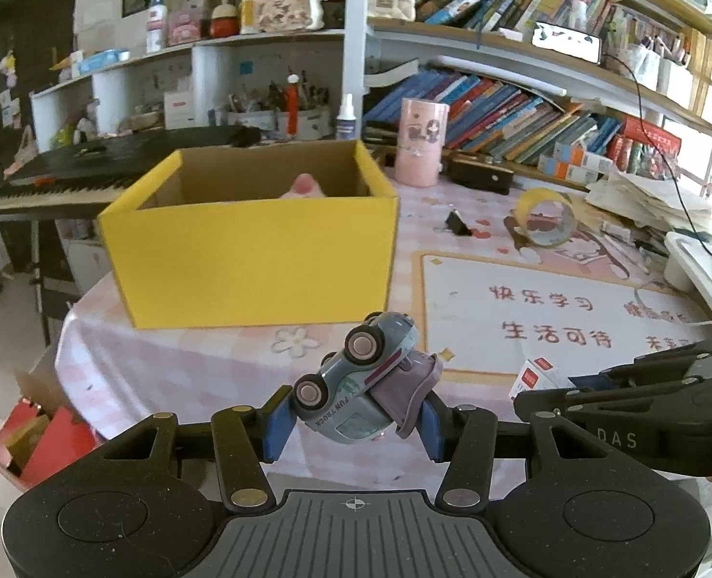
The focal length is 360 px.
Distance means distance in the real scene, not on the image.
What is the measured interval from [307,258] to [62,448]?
2.722ft

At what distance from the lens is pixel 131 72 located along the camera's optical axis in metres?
0.86

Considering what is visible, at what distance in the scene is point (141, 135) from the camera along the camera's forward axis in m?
0.79

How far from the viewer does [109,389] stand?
36.0cm

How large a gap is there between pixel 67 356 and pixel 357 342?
395 millimetres

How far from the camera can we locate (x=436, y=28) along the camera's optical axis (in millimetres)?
568

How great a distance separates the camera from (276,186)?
1.436 ft

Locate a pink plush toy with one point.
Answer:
(303, 186)

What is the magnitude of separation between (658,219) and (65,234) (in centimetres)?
182.1

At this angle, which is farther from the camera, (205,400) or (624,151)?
(624,151)

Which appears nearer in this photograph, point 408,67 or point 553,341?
point 553,341

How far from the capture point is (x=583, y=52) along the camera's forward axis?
521 mm

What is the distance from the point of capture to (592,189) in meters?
0.67

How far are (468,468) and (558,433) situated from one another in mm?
32

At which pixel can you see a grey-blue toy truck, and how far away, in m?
(363, 383), 0.121 m

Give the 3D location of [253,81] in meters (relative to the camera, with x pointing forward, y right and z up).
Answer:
(0.918, -0.302, 0.620)

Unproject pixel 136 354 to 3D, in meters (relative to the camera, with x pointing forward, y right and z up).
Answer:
(0.301, -0.213, -0.061)

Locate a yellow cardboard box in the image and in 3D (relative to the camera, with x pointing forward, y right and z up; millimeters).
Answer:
(257, 257), at (265, -74, 24)

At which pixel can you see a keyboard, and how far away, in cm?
(79, 174), 65.0 cm

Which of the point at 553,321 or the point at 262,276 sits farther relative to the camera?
the point at 553,321

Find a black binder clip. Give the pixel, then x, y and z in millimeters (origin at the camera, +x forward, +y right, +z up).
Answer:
(457, 223), at (478, 139, 91)

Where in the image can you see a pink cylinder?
(420, 143)

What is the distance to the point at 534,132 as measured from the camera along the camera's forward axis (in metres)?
0.71
